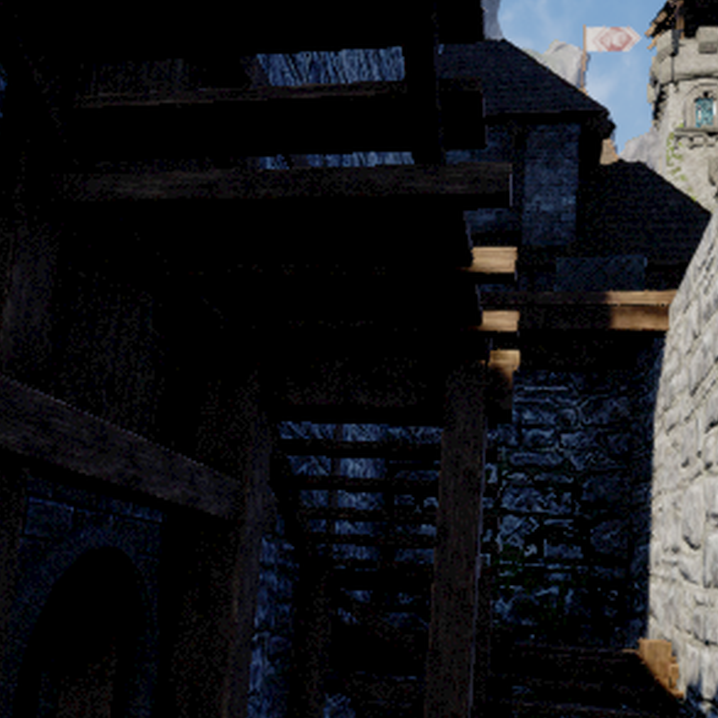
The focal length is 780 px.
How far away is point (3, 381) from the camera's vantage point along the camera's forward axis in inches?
107

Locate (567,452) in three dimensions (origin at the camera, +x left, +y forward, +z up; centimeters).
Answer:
(-276, 1014, -130)

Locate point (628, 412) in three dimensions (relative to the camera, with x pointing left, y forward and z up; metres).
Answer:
(-3.49, 9.99, -0.77)

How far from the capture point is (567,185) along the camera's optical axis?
15.6 metres

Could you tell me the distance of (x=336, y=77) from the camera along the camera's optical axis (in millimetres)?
8833

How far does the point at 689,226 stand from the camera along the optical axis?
49.9 feet

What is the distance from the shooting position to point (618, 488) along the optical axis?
9.74m

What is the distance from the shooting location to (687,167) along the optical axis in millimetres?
58614

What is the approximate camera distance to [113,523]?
4.22 m

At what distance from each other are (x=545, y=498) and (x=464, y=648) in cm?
610

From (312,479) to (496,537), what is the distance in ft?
16.3

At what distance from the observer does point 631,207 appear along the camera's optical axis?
16075mm

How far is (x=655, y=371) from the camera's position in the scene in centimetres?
940

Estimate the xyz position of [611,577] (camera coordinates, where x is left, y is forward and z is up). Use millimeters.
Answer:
(-3204, 9426, -2795)
